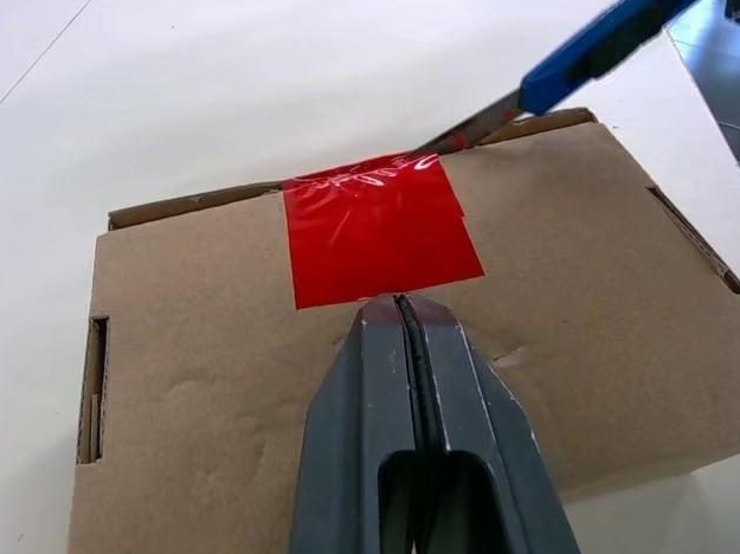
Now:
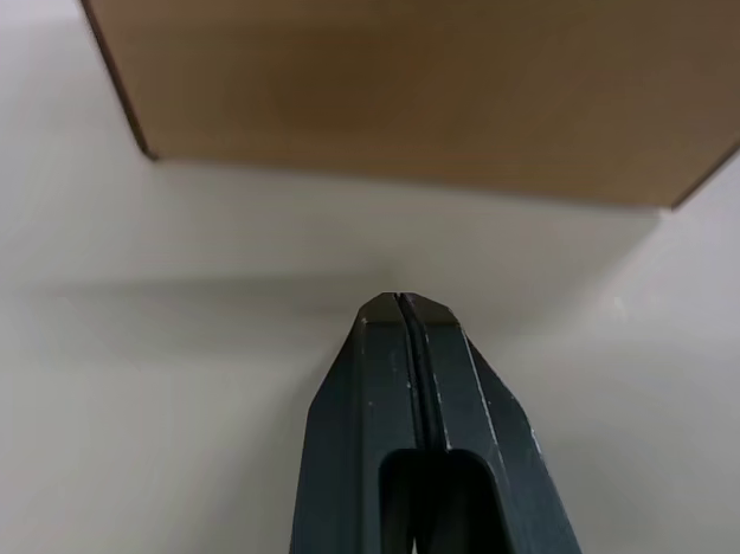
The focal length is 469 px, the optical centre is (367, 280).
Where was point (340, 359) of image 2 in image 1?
on the gripper
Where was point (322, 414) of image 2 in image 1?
on the gripper
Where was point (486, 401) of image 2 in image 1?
on the gripper
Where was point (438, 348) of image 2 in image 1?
on the gripper
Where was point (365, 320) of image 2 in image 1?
on the gripper
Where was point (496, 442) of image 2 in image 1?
on the gripper
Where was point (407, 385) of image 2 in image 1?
on the gripper
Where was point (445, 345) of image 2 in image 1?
on the gripper
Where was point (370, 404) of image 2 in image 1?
on the gripper
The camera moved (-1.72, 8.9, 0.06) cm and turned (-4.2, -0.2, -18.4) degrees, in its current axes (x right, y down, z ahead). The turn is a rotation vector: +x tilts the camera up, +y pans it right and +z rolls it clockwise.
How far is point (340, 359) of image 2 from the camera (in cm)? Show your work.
In image 1: it moves with the camera, so can't triangulate
Depth: about 7.5 cm
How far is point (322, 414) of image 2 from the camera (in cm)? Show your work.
In image 1: it moves with the camera, so can't triangulate
Depth: about 6.4 cm
